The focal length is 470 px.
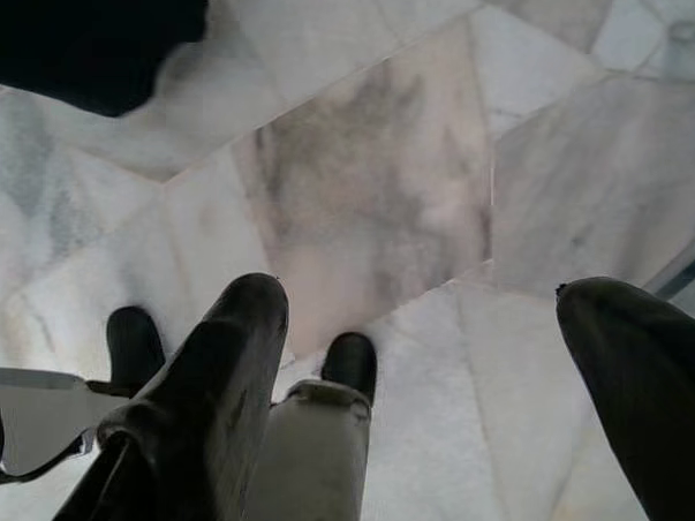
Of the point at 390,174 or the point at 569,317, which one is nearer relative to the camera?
the point at 569,317

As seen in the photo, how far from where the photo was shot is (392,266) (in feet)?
1.988

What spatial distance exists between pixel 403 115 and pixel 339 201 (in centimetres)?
14.1

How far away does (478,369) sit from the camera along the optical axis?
0.597 m

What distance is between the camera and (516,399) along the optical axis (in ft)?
1.946

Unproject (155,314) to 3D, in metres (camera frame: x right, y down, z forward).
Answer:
(-0.258, 0.072, 0.623)

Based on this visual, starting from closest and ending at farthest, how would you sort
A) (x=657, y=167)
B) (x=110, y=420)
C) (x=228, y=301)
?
(x=110, y=420)
(x=228, y=301)
(x=657, y=167)

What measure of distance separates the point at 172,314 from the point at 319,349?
0.669 ft

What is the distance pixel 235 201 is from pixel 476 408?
417 millimetres

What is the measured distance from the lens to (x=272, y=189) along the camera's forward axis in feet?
2.024

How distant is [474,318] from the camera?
598mm

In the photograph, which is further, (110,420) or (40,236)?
(40,236)

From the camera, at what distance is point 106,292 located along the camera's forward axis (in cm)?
62.8

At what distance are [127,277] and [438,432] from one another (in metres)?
0.463

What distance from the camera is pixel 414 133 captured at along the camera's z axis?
60.5 cm

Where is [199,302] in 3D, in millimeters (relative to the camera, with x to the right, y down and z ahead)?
(-197, 56, 620)

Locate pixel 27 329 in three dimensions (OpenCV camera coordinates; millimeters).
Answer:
(-441, 94, 638)

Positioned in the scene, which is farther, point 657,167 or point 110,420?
point 657,167

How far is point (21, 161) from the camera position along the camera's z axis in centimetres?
63.8

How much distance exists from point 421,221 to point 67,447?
454mm

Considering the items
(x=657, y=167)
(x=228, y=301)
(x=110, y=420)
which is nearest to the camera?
(x=110, y=420)

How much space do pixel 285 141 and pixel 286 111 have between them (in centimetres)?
4.1

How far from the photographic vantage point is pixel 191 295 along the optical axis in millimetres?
620
